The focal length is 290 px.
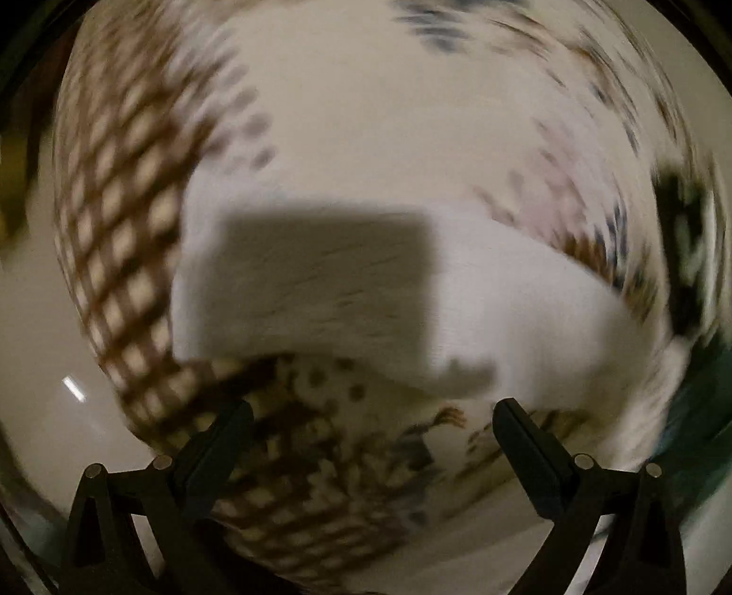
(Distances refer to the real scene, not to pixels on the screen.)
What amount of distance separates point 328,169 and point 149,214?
10.9cm

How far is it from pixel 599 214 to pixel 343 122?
0.286m

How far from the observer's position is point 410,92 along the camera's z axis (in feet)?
0.549

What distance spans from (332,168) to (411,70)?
0.110 m

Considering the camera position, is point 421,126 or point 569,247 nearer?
point 421,126

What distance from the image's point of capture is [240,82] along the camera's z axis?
133 mm

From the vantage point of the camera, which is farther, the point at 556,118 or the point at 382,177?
the point at 556,118

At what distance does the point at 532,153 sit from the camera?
200 millimetres

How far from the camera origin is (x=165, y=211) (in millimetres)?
131

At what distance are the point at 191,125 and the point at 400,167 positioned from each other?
13.3 cm

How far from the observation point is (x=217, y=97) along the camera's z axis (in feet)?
0.425

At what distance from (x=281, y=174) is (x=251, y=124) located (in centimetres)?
4.0

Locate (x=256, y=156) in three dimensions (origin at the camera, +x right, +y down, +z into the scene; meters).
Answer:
(-0.062, -0.080, 0.142)

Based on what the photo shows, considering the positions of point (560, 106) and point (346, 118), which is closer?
point (346, 118)

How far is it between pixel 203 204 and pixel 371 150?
0.103m

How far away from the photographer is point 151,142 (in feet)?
0.398

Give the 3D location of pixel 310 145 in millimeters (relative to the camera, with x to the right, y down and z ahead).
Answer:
(-32, -89, 150)

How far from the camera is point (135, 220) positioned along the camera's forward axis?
12.6 cm

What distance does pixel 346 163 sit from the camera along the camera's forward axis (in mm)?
157

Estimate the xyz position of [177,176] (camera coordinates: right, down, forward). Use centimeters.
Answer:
(-10.8, -7.1, 13.0)

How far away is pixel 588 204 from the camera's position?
0.229m
